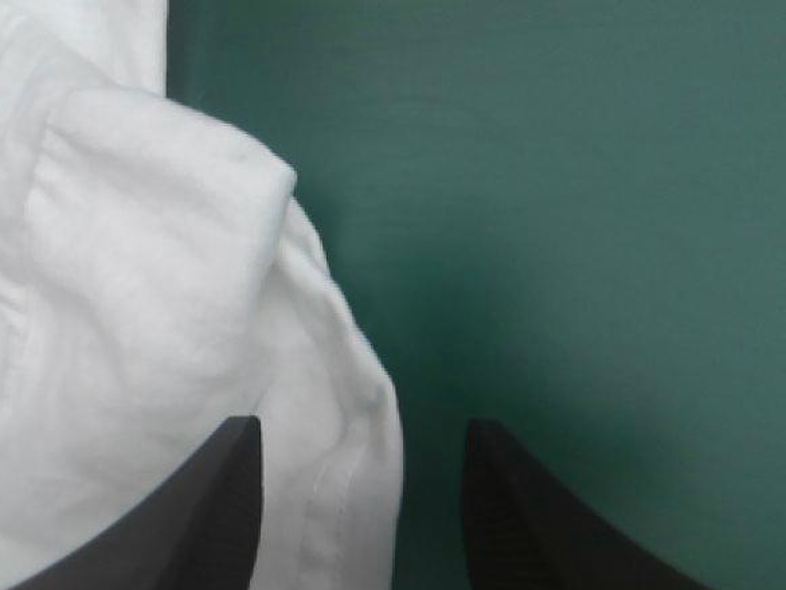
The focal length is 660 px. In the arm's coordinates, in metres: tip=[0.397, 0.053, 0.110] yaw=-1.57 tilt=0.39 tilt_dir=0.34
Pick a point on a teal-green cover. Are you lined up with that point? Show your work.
Teal-green cover: at (571, 203)
Where the gripper would land: (374, 439)
Offset right in the picture ≈ 0.041 m
Offset up in the picture ≈ 0.052 m
Picture right, in the arm's axes = (cos(yaw), sin(yaw)) = (cos(-1.57), sin(-1.57)) = (0.001, -1.000)
Picture up, in the arm's axes = (-sin(yaw), cos(yaw)) = (1.000, 0.001)
Move = offset right × picture right + offset up × picture up = 0.041 × (0.001, -1.000) + 0.052 × (1.000, 0.001) = (0.052, -0.041) m
New position = tip + move = (0.397, 0.053) + (0.052, -0.041) = (0.449, 0.012) m
Distance to move = √(0.052² + (-0.041)²) = 0.066 m
Lined up (within 0.02 m)? 0.066 ≥ 0.02, so no
